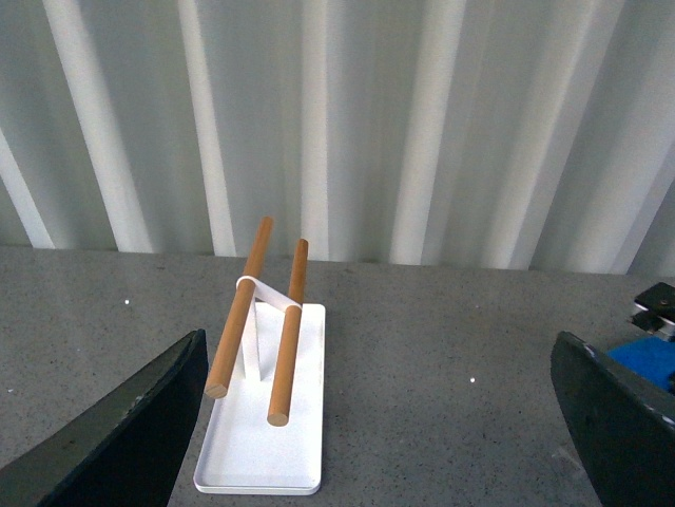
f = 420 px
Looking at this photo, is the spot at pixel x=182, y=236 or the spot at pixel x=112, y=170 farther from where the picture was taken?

spot at pixel x=182, y=236

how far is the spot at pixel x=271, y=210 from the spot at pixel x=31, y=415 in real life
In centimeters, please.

39.6

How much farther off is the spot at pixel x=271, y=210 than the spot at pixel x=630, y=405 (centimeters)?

58.8

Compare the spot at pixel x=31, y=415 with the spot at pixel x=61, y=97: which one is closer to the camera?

spot at pixel x=31, y=415

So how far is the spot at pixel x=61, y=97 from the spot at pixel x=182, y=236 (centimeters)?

25.4

